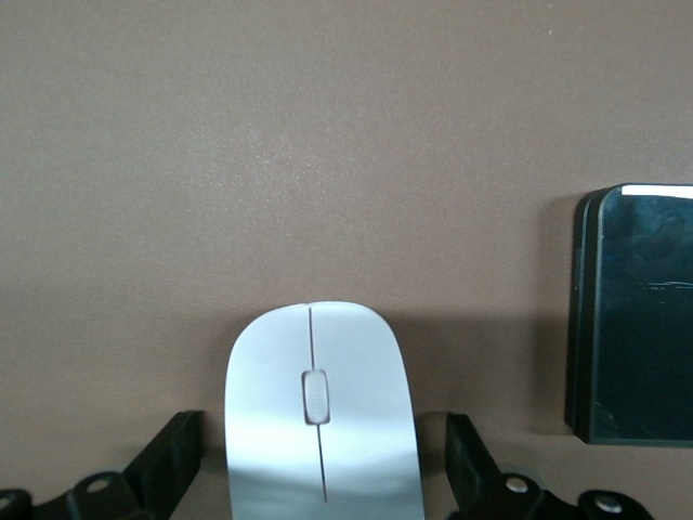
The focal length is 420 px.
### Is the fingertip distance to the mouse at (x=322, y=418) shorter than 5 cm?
Yes.

